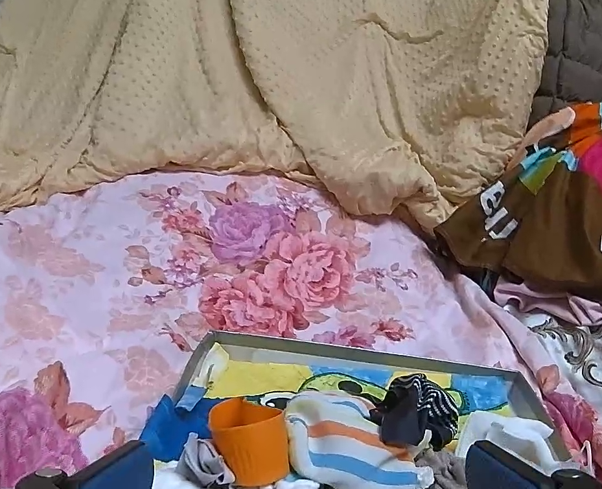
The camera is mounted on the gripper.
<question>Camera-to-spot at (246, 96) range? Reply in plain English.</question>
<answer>The distance between the lens and the spot at (246, 96) is 90.6cm.</answer>
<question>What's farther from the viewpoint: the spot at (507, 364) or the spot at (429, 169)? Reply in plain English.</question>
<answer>As for the spot at (507, 364) and the spot at (429, 169), the farther away is the spot at (429, 169).</answer>
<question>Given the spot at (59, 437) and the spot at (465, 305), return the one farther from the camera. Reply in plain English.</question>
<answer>Comparing the spot at (465, 305) and the spot at (59, 437), the more distant object is the spot at (465, 305).</answer>
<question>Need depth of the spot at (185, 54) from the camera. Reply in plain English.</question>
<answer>From the lens, the spot at (185, 54) is about 89.2cm away.</answer>
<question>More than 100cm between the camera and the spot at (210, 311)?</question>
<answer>No.</answer>
